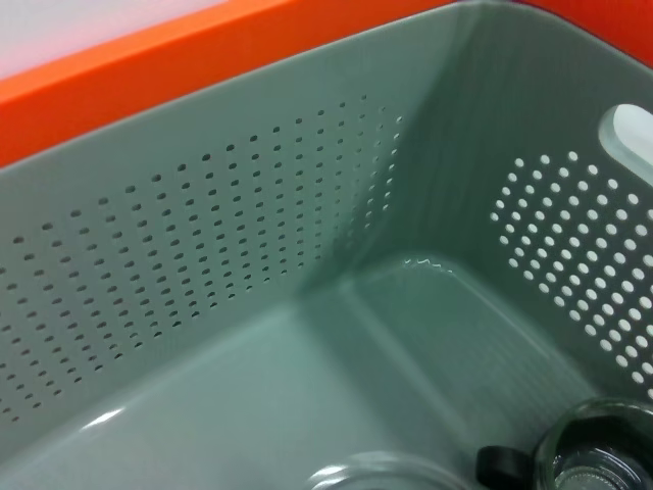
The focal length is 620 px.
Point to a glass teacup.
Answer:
(597, 459)

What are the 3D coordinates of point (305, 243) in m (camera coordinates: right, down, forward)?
(-0.007, -0.003, 0.316)

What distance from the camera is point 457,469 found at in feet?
1.018

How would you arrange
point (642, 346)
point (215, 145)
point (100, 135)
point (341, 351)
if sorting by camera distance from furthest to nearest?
point (341, 351)
point (642, 346)
point (215, 145)
point (100, 135)

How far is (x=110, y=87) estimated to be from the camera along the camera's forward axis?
0.190 meters

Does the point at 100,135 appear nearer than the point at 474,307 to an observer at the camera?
Yes

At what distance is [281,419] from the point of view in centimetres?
32.1

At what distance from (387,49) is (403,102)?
3.3 cm

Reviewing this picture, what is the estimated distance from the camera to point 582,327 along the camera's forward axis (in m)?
0.319

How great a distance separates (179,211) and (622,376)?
230mm

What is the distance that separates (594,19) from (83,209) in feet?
0.640

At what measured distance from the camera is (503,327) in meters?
0.353

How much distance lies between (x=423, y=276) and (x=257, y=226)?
13.0 centimetres

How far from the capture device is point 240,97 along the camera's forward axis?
22.0 cm

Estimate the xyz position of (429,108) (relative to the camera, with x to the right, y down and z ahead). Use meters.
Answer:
(0.049, -0.063, 0.279)

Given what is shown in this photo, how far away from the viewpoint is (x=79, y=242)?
22.6 centimetres

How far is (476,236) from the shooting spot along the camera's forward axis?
0.342 meters

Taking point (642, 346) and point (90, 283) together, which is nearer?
point (90, 283)
